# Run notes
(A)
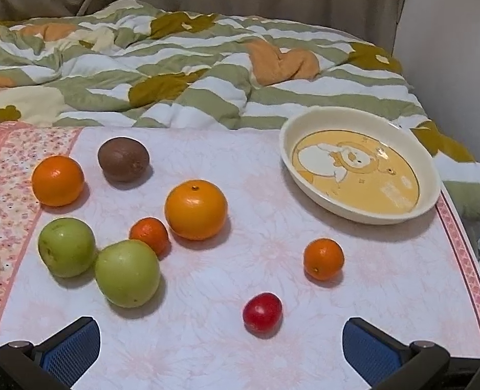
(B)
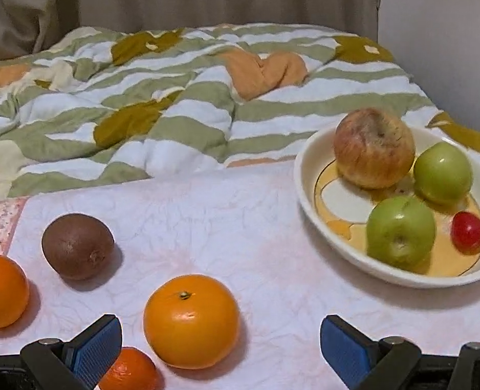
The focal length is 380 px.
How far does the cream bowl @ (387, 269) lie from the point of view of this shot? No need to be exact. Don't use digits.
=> Two hundred thirty-three millimetres
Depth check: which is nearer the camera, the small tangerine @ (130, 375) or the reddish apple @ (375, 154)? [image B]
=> The small tangerine
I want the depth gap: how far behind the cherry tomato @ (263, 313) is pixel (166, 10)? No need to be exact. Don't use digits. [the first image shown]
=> One thousand one hundred forty-three millimetres
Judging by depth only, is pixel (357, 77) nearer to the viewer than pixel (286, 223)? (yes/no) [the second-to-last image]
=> No
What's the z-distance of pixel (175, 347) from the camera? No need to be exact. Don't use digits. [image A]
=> Two hundred eighty-three millimetres
